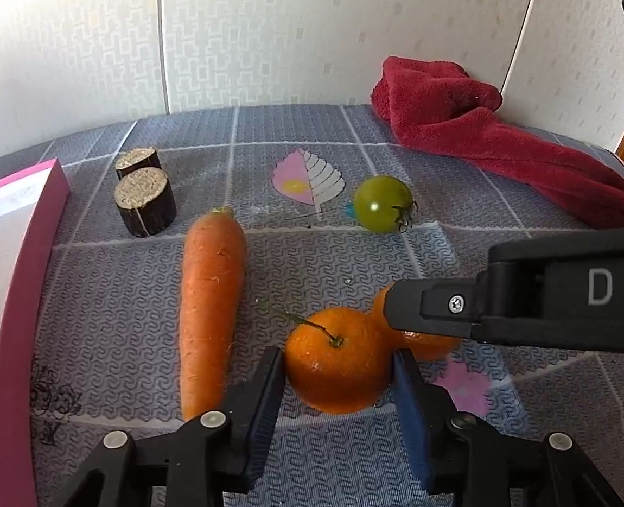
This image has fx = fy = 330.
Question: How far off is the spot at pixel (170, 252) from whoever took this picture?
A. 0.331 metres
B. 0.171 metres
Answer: B

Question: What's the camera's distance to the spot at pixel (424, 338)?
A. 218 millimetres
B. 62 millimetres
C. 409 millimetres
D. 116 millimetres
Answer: D

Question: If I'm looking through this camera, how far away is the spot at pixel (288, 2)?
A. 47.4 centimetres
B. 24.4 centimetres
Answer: B

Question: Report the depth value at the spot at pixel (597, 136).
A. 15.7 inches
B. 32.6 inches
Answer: A

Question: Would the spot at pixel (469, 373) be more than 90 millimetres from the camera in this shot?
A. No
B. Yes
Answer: B

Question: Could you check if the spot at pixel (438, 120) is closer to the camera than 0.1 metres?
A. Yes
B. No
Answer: B

